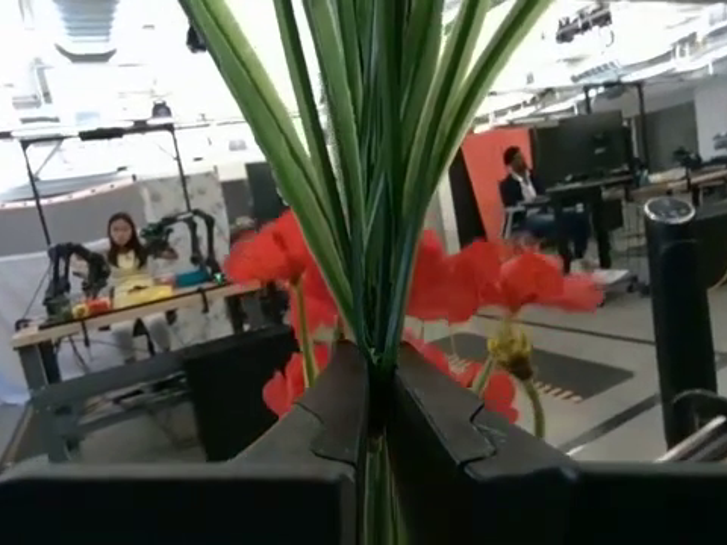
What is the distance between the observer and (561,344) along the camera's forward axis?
3.228 meters

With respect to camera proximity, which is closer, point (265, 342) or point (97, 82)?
point (265, 342)

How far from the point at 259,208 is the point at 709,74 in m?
4.303

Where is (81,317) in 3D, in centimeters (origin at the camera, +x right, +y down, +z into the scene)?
(-138.5, 21.9, 230.8)

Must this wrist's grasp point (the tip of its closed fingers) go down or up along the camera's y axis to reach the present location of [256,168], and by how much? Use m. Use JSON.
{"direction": "up", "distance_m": 0.654}

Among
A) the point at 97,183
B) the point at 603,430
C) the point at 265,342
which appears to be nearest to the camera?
the point at 603,430

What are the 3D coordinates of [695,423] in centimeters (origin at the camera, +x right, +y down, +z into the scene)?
(36.5, 16.6, 55.9)

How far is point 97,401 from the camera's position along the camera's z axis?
2.503m

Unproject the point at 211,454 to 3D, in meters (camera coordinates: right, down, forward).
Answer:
(-0.748, 0.895, 2.349)

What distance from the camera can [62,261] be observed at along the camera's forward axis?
2.695m

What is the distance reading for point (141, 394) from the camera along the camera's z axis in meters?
2.577

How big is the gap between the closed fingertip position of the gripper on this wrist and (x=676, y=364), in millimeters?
1594

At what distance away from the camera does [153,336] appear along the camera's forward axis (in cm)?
271.7

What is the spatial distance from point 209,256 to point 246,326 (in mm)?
501

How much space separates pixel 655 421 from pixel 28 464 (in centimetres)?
319.7

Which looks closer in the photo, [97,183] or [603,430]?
[603,430]

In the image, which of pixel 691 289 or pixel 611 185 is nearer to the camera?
pixel 691 289

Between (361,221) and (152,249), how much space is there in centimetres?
319.0

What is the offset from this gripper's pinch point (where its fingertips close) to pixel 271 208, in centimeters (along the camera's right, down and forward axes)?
(-57.8, -42.1, 293.2)

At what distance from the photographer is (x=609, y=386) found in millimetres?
2559

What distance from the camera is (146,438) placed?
8.875 ft

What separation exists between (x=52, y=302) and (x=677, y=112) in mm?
5254

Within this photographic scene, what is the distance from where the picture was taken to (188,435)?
2.636m

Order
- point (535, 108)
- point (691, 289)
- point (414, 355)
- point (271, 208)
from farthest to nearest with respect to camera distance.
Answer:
1. point (535, 108)
2. point (271, 208)
3. point (691, 289)
4. point (414, 355)

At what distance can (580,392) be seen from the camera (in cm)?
252.9

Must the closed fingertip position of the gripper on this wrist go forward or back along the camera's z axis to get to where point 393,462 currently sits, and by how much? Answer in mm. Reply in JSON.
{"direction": "back", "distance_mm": 19}

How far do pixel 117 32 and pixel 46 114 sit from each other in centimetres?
89.7
